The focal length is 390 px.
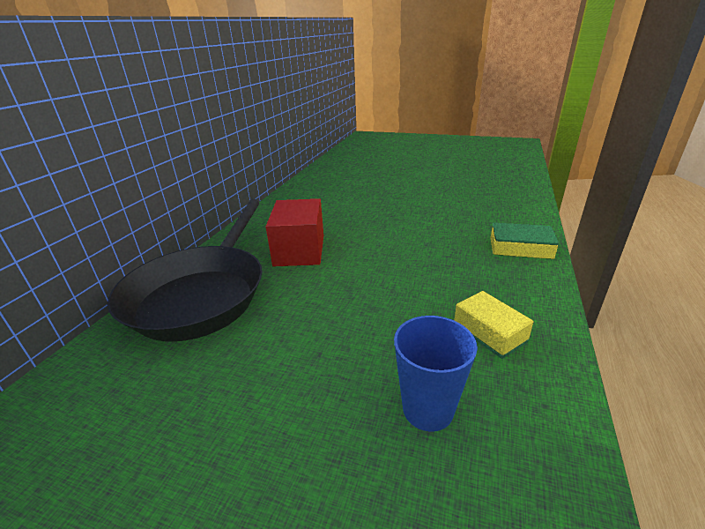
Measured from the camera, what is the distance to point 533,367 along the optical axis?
1.690 ft

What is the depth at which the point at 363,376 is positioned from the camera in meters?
0.512

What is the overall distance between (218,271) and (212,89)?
0.388m

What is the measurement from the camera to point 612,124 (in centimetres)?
177.4

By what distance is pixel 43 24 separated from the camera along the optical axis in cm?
49.9

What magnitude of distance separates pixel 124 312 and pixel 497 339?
1.852ft

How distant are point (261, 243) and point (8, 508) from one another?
556mm

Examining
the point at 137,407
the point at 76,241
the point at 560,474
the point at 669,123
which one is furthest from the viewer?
the point at 669,123

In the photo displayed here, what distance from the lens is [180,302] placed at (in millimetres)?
660

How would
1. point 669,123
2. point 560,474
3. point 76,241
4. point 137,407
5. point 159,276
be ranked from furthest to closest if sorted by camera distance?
point 669,123 > point 159,276 > point 76,241 > point 137,407 > point 560,474

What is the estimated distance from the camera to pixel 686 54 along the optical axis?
1185 mm

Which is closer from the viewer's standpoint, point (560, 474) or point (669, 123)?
point (560, 474)

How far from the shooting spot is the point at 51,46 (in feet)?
1.678

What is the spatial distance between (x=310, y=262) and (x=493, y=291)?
0.337 metres

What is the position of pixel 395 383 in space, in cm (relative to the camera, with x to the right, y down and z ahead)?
(5.5, 15.4, 50.0)

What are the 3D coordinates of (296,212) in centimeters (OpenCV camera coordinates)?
(-10.9, -10.0, 75.5)

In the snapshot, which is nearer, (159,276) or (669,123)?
(159,276)

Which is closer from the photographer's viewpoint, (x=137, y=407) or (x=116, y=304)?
(x=137, y=407)

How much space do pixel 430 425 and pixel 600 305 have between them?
1.596 metres

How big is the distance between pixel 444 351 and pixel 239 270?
428mm

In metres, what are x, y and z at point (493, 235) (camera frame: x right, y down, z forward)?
(0.282, -0.057, 0.772)

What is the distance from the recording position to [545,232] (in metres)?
0.759

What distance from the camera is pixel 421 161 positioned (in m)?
1.290
